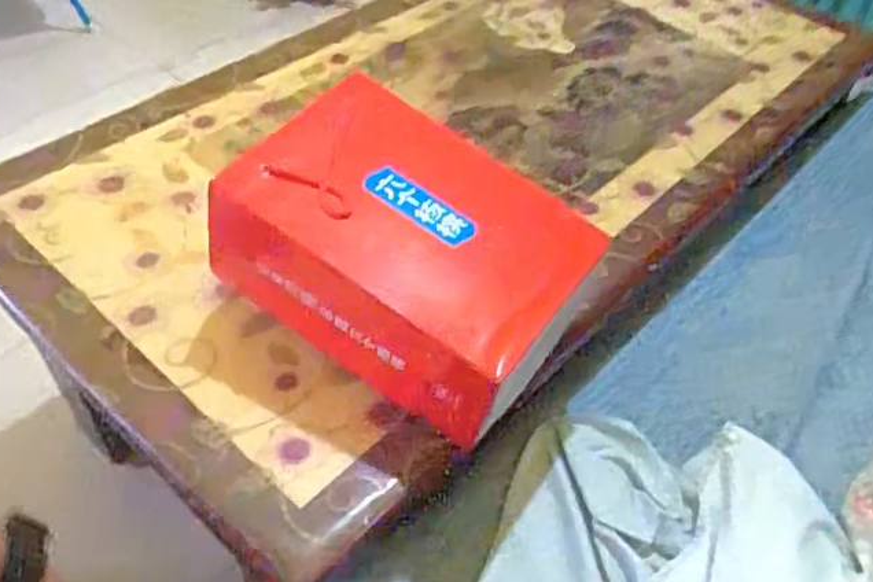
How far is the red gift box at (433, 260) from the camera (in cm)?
81.0
